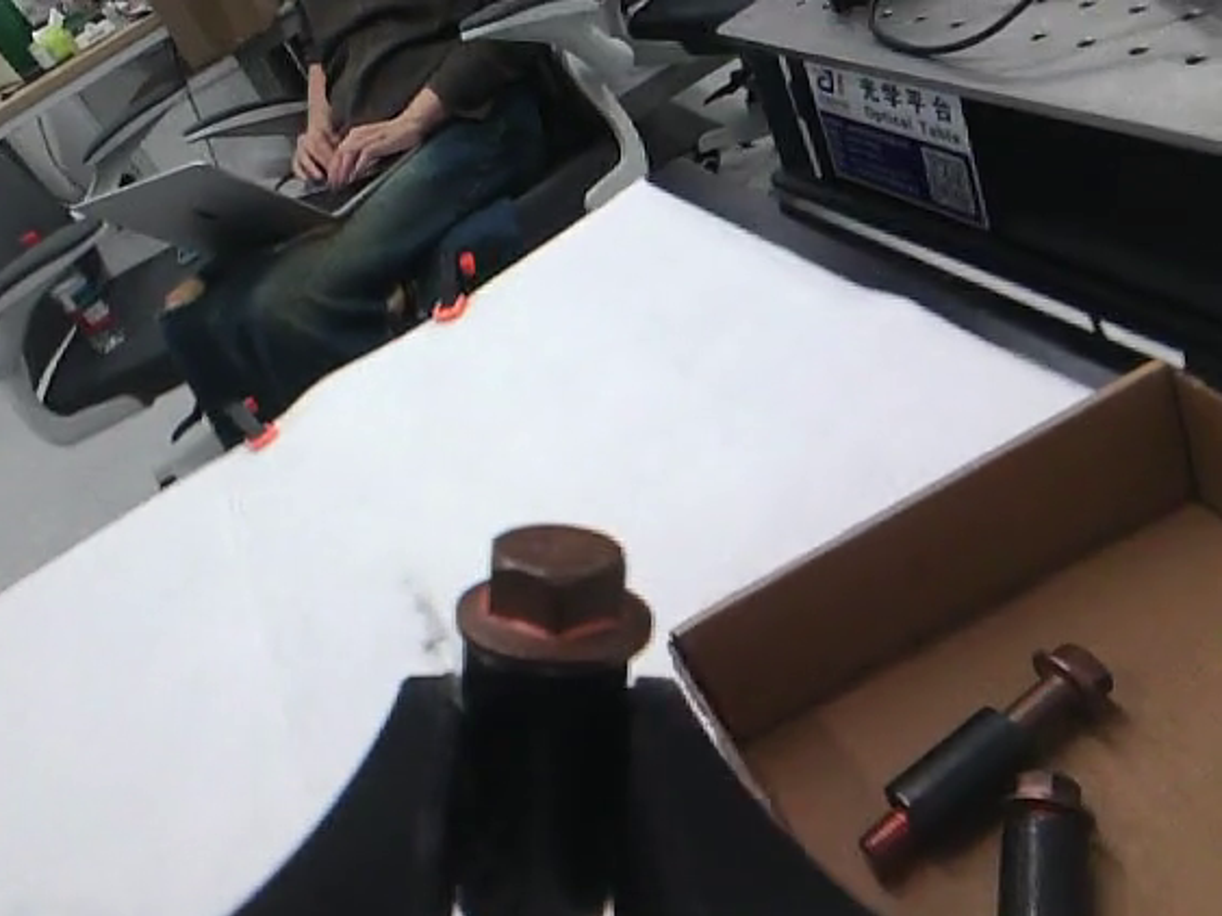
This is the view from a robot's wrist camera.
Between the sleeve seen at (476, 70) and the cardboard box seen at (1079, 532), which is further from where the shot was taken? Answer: The sleeve.
